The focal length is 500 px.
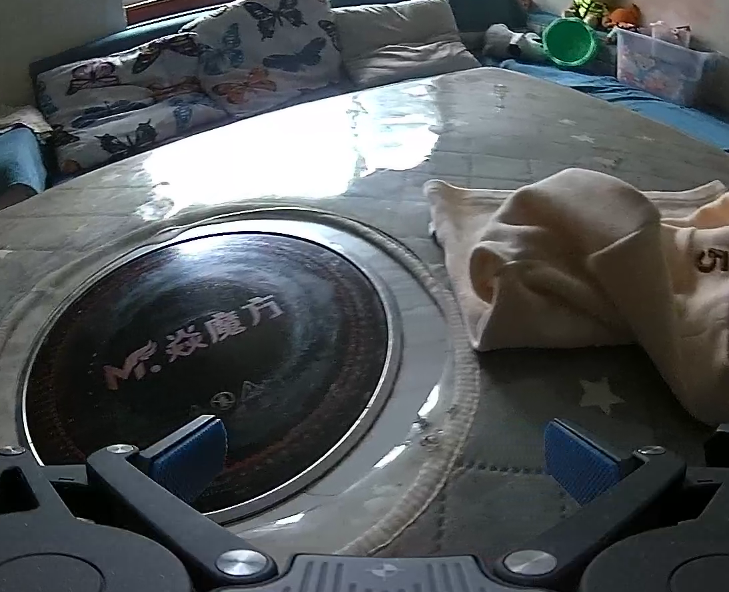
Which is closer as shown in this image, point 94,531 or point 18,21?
point 94,531

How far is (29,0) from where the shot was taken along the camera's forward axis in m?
1.295

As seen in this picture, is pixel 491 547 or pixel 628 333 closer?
pixel 491 547

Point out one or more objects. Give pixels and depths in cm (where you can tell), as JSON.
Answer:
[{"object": "green bucket", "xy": [569, 42], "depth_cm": 192.9}, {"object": "round table", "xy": [317, 151], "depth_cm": 46.8}, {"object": "crumpled cream garment", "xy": [618, 286], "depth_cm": 22.2}, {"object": "clear storage box", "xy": [660, 61]}, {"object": "inset black cooktop", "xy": [210, 359], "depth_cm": 26.4}]

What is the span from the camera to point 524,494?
0.612 feet

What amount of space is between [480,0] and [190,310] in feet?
8.019

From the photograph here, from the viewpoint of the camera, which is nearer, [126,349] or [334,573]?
[334,573]

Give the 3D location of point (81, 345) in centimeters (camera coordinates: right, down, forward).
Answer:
(-17.9, 3.1, 27.7)

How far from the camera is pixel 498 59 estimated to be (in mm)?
2085

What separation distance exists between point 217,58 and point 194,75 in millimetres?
102

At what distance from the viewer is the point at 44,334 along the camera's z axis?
28.8cm

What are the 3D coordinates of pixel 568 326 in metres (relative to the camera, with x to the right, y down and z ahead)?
(0.103, 0.015, 0.238)

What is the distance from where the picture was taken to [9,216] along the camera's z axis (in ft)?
1.426

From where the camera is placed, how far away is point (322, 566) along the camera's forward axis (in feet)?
0.203

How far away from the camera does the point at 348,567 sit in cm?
6.2

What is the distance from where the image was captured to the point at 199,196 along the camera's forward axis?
0.412m

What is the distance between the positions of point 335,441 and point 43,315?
0.782 feet

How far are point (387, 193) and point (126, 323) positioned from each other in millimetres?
220
